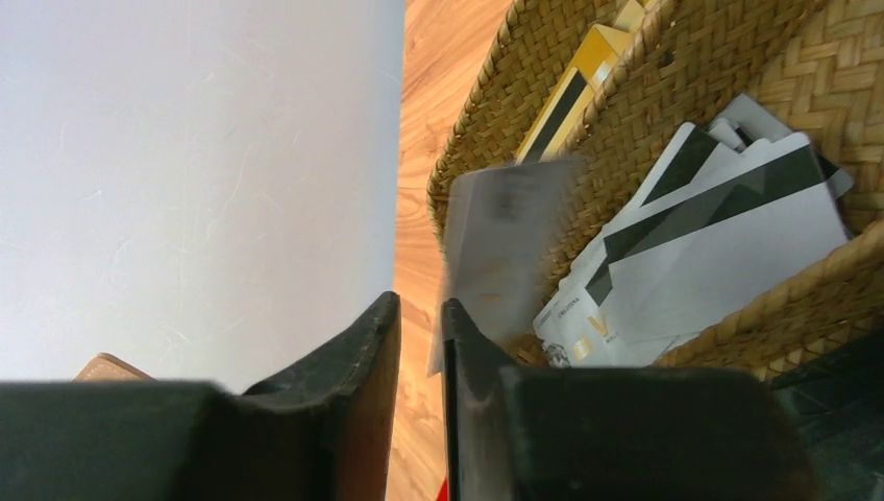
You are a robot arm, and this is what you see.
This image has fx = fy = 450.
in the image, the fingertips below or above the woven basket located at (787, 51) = Below
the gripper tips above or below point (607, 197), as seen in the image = Below
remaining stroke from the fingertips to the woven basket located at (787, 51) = 67 millimeters
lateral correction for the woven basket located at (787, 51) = Right
